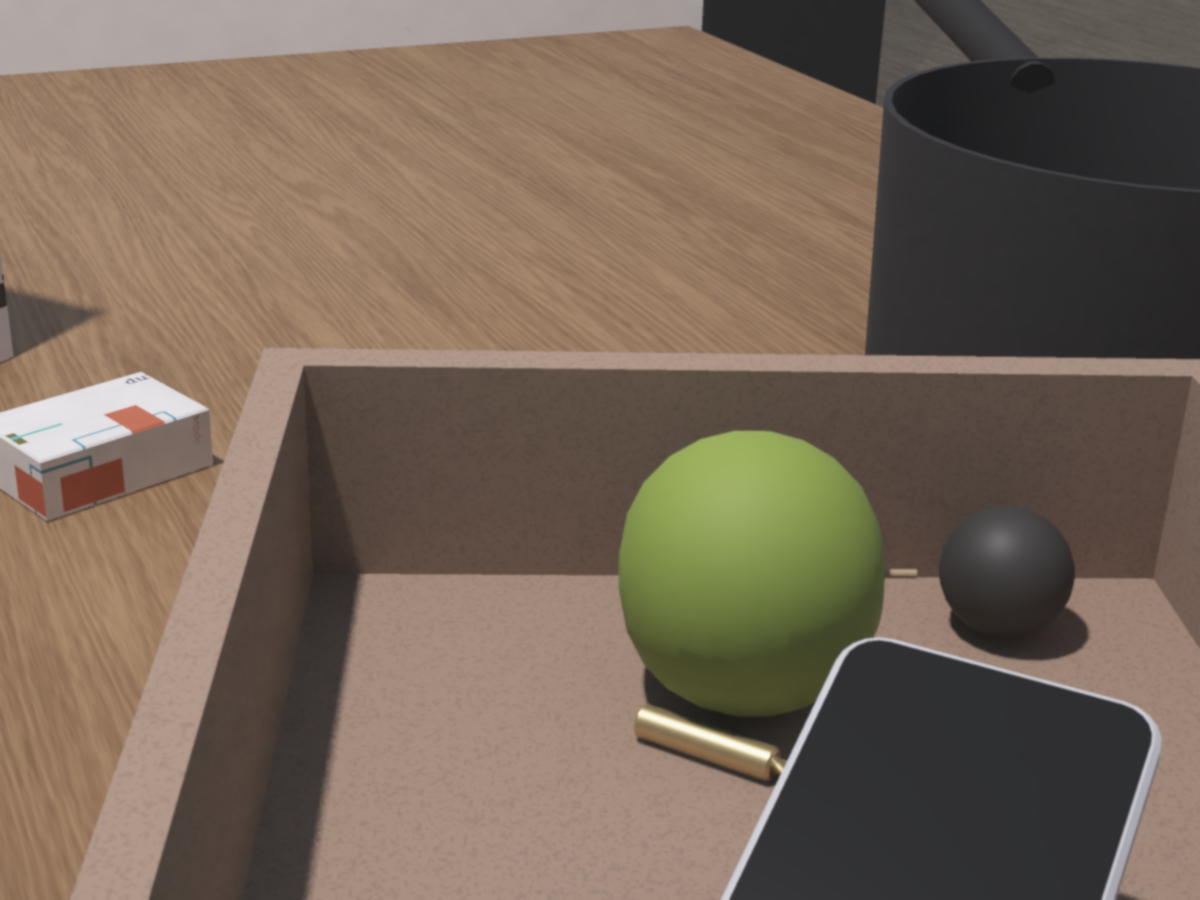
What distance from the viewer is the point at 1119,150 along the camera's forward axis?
0.769 m

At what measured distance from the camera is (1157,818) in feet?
1.485

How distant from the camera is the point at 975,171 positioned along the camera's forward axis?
0.612m

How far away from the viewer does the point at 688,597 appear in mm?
449

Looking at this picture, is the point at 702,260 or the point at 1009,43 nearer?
the point at 1009,43

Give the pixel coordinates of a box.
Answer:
[100, 444]

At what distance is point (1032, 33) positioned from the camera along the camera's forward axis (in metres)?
5.069

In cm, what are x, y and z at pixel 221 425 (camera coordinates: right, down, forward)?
(-14.4, -0.9, 66.1)

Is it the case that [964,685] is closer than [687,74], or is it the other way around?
[964,685]

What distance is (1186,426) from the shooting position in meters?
0.542

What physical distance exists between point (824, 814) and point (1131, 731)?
71 mm

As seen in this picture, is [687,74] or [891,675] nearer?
[891,675]

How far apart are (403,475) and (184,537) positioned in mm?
89

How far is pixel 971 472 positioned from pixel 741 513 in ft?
0.423

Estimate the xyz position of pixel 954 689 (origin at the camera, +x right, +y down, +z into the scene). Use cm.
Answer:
(8.1, 5.5, 39.9)

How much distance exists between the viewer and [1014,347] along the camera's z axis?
62.4 cm

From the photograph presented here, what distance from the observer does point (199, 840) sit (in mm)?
355

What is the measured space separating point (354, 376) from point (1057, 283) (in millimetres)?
250
